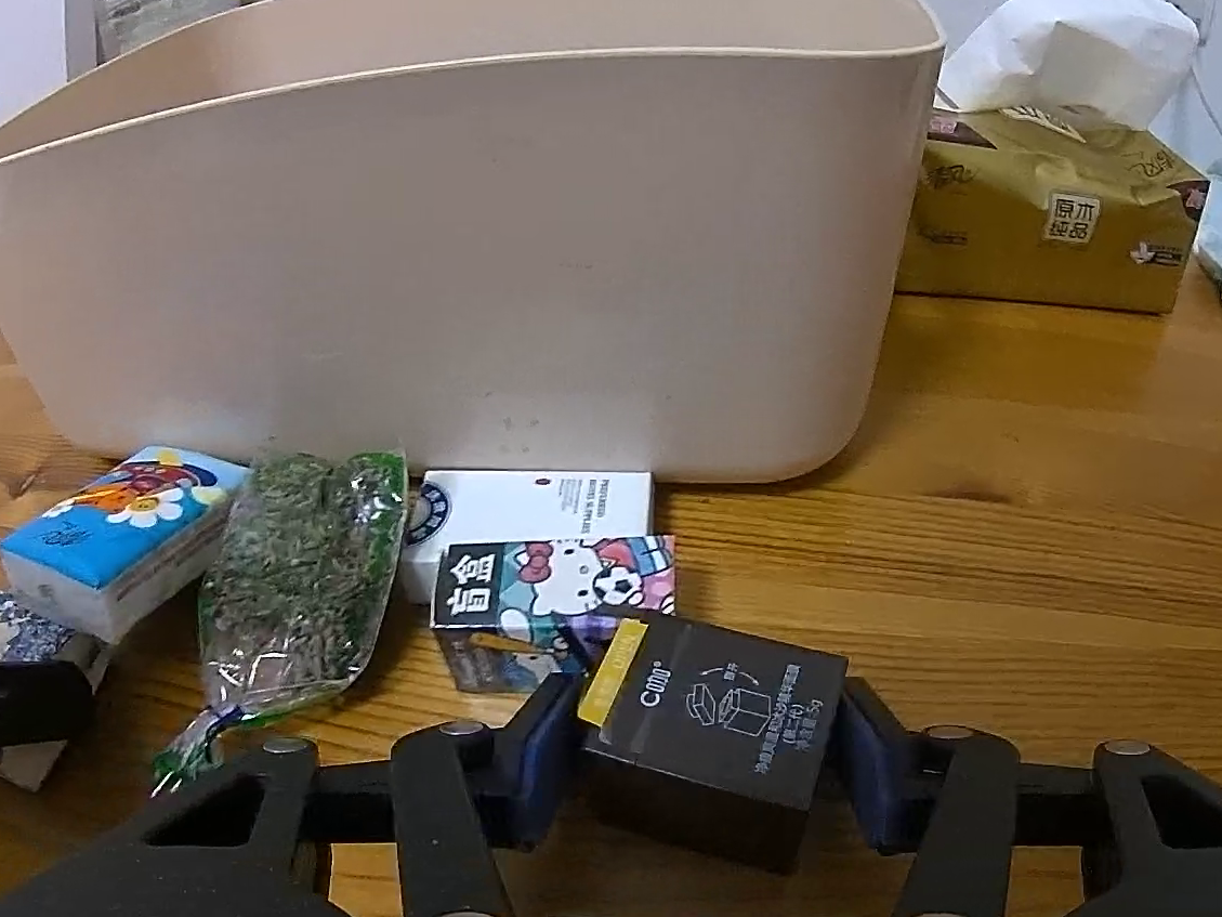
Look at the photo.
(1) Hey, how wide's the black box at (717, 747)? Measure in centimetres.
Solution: 3.8cm
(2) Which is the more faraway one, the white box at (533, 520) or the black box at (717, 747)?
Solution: the white box
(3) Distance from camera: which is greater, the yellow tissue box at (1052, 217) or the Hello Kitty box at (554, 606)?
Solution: the yellow tissue box
